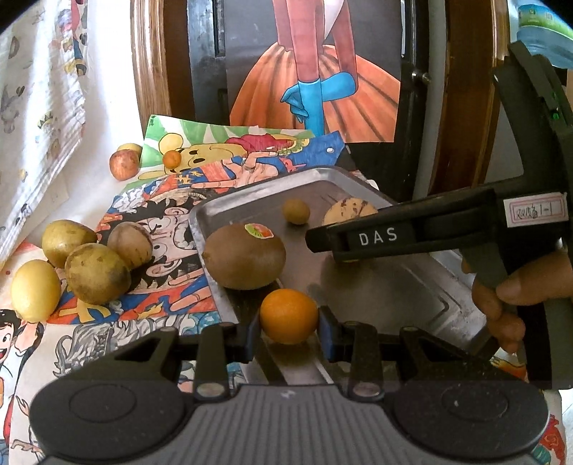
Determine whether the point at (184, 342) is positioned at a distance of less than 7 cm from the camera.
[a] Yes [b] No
[b]
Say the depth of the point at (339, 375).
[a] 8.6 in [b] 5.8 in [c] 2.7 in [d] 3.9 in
[b]
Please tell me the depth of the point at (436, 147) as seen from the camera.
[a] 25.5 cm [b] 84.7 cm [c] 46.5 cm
[b]
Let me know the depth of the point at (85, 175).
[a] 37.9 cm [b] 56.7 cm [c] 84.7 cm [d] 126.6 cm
[a]
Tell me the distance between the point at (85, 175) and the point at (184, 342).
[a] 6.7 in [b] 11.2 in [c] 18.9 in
[c]
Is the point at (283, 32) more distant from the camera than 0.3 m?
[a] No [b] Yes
[b]
